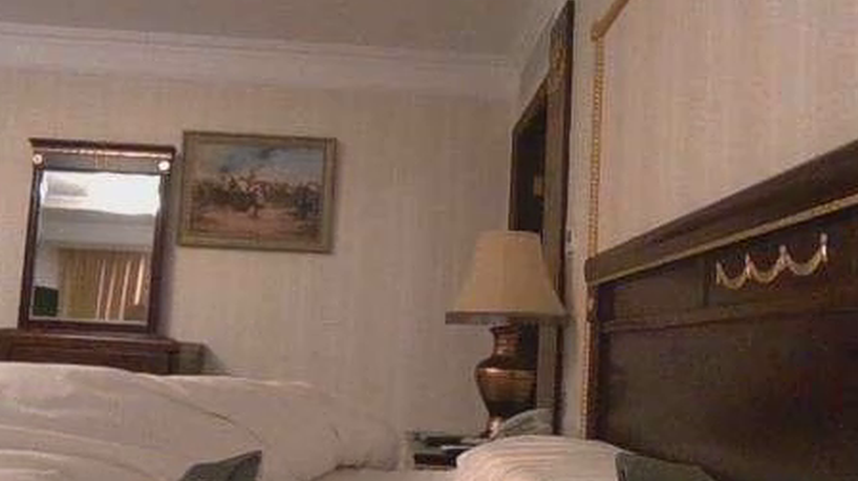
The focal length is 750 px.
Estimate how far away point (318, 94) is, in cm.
373.3
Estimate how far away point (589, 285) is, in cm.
203.0
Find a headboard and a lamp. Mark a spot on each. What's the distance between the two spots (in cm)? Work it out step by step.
Headboard: at (811, 336), depth ≈ 103.8 cm
Lamp: at (505, 294), depth ≈ 235.4 cm
Difference in the image plane ≈ 25.9 cm
Depth difference = 235.4 - 103.8 = 131.6 cm
Straight-line distance = √(difference in the image plane² + depth difference²) = √(25.9² + 131.6²) = 134.1 cm
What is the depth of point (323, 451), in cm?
158.0
